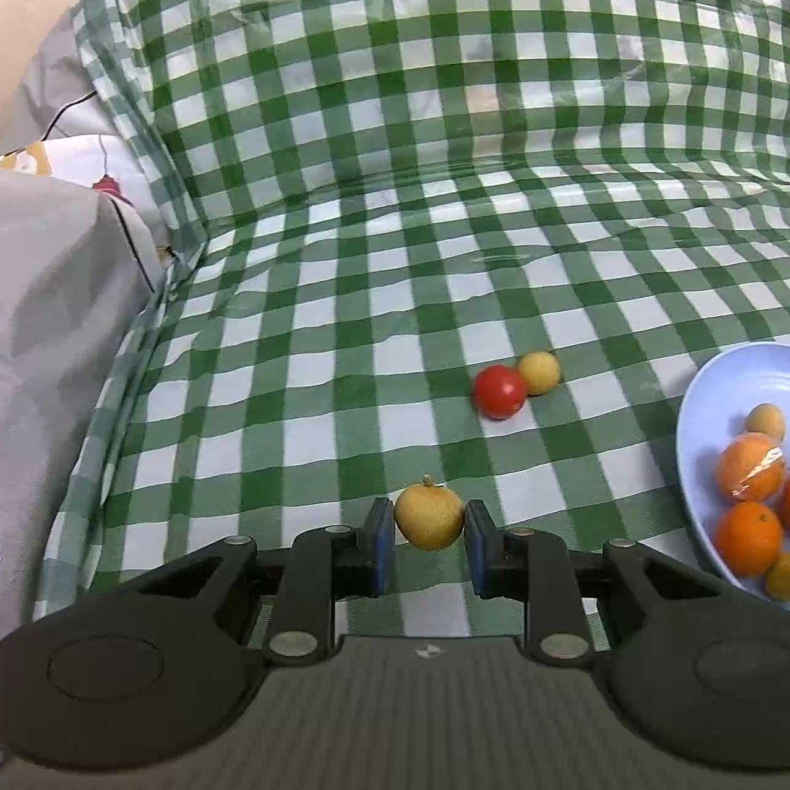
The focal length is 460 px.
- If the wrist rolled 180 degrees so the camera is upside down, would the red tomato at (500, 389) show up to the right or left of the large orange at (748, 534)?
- right
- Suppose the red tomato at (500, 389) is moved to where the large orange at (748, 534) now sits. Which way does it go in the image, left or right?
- right
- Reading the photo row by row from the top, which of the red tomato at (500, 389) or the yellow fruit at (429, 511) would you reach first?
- the red tomato
